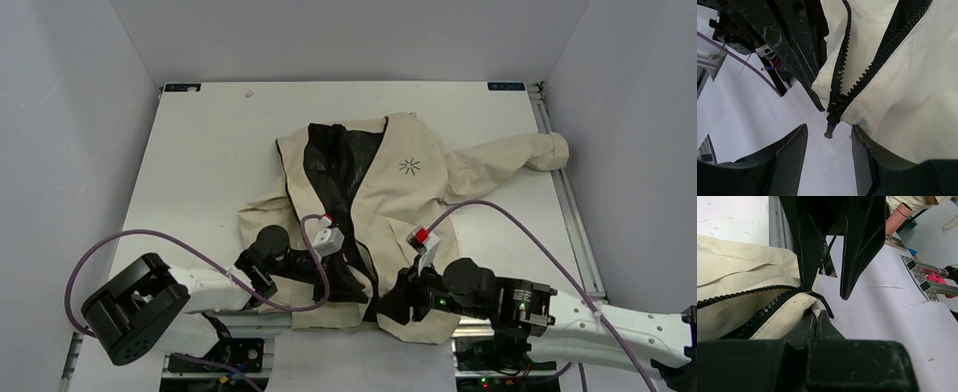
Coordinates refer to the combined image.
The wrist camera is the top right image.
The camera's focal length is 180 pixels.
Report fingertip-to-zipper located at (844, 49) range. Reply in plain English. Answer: The distance separating the zipper located at (844, 49) from the fingertips is 0.067 m.
